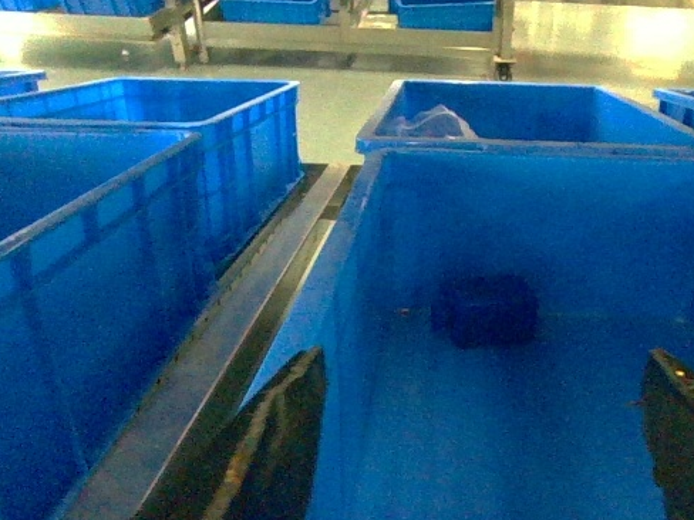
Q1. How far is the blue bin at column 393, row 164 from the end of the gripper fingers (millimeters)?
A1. 408

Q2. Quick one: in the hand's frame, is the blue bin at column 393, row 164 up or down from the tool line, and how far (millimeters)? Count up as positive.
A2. -119

